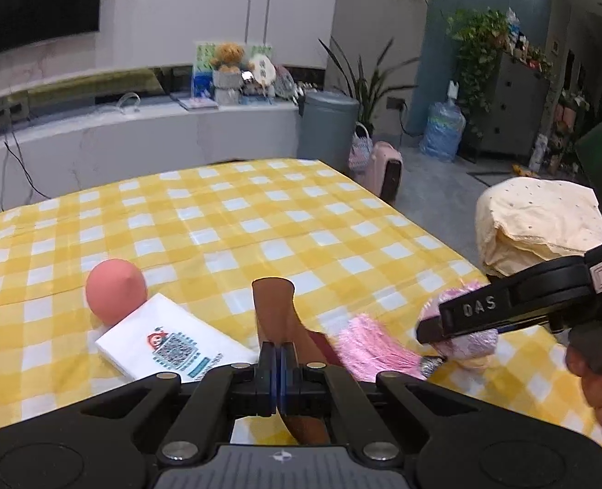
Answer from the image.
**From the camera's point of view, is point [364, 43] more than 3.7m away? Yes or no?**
No.

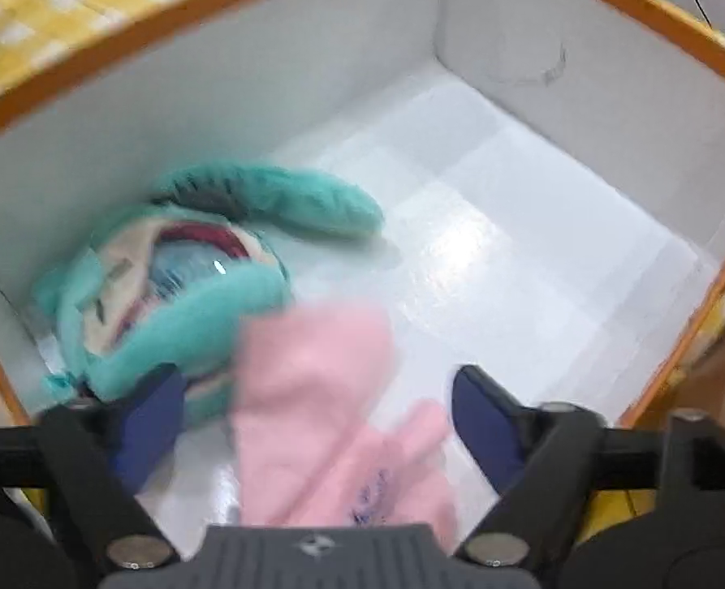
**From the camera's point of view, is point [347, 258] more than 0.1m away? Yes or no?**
Yes.

